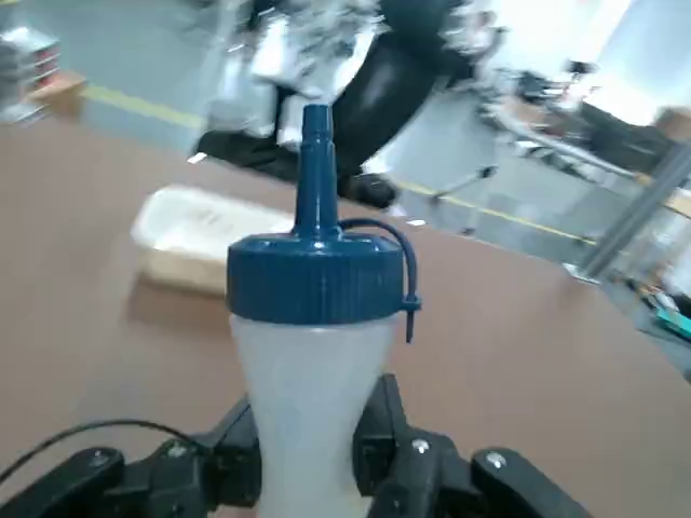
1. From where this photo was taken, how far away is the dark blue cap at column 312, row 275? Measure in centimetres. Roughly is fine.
Around 9 cm.
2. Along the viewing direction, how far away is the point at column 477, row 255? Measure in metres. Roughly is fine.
Around 0.83 m.
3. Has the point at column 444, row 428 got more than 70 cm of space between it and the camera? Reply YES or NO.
NO.
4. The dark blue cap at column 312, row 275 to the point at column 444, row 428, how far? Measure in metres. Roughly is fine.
Around 0.43 m.
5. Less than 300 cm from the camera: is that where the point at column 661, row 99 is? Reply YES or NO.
NO.
